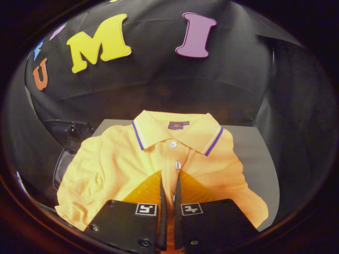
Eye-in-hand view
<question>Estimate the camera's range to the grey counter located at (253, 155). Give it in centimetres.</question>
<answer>15.2 cm</answer>
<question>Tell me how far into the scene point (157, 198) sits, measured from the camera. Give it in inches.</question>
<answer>3.0 in</answer>
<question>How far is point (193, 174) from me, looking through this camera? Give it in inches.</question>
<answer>4.8 in</answer>
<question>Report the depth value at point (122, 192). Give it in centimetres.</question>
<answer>10.4 cm</answer>
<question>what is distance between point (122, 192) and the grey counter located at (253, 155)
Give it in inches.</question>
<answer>8.3 in</answer>
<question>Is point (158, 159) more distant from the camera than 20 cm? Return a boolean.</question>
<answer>False</answer>
